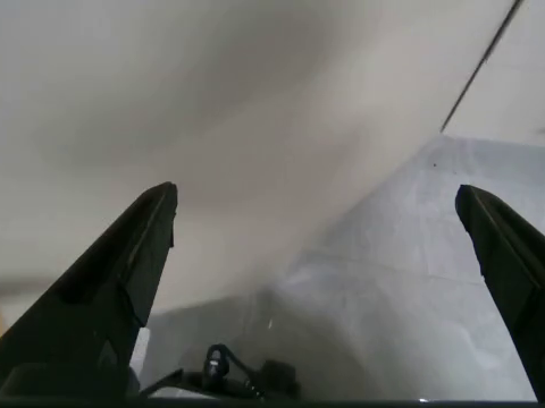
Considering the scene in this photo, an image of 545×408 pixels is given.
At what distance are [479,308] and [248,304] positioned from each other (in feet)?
1.438

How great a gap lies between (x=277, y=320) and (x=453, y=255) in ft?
1.184

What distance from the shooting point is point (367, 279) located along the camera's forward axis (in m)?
0.713

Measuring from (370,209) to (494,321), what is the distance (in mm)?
300

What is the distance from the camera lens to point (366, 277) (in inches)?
28.14

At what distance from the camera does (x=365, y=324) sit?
69.7 cm

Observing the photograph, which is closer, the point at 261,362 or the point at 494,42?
the point at 494,42

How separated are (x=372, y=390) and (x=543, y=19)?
0.628 m

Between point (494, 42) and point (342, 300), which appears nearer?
point (494, 42)

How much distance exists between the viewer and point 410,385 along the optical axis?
2.170 feet

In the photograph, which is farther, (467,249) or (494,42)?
(467,249)

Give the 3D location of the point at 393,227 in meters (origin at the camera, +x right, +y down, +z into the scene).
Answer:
(0.238, 0.046, 0.721)

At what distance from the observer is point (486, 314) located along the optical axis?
65.4 centimetres

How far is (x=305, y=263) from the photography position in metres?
0.749

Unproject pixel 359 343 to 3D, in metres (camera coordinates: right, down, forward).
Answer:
(0.164, 0.264, 0.691)

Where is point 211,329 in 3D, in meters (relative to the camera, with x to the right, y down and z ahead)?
(-0.123, 0.257, 0.769)

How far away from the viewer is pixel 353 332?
27.49 inches

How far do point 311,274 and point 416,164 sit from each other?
12.02 inches

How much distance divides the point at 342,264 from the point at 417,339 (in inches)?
7.54

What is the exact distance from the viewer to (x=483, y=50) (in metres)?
0.362

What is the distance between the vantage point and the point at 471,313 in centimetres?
66.0
